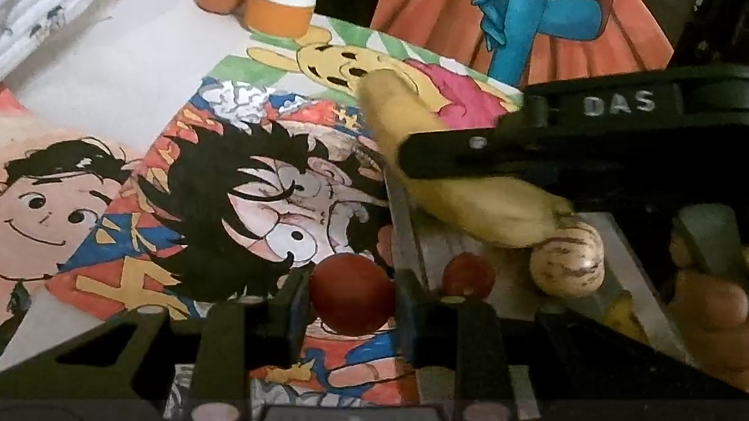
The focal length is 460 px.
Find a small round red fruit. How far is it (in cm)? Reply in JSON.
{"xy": [350, 285], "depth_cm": 14.3}
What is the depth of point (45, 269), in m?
0.185
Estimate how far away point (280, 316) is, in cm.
10.5
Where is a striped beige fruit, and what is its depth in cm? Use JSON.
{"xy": [567, 259], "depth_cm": 25.5}
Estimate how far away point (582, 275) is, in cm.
25.2
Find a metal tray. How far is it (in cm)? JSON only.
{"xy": [406, 236], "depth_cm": 27.6}
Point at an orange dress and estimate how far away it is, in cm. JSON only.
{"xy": [561, 57], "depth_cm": 80.2}
